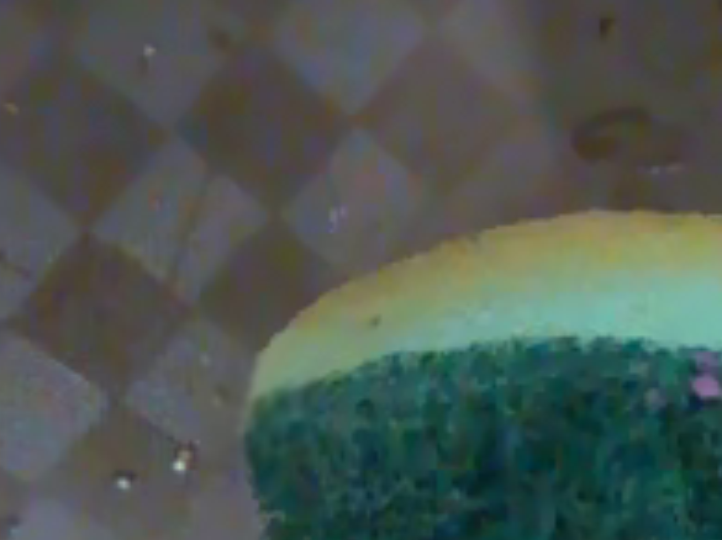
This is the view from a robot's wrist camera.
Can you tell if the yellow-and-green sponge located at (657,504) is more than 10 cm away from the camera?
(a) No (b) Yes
a
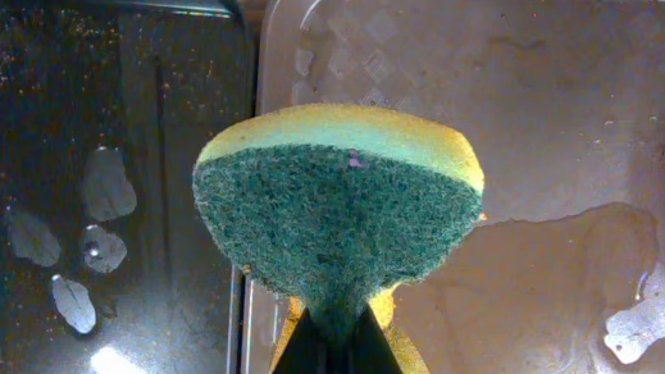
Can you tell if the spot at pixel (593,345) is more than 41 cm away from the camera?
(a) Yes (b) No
b
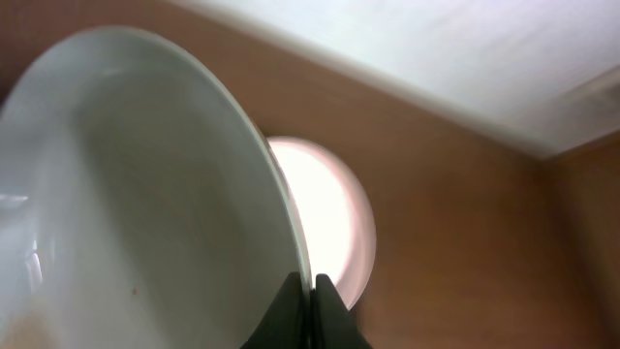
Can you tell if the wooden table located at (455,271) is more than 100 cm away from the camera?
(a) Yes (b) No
b
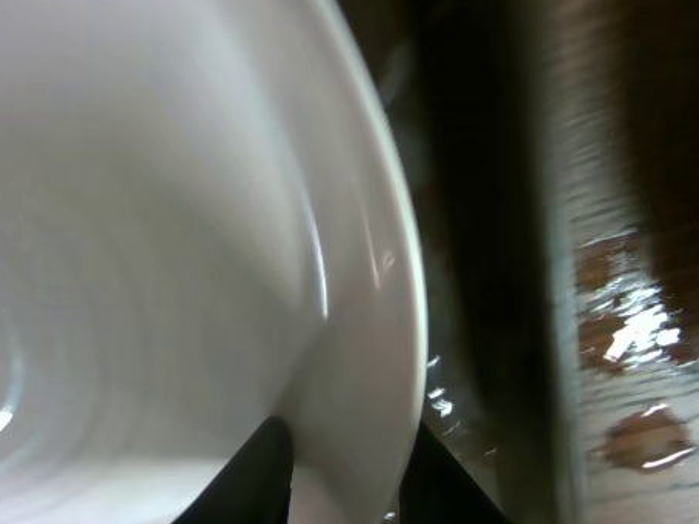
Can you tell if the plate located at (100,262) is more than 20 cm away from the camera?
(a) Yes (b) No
b
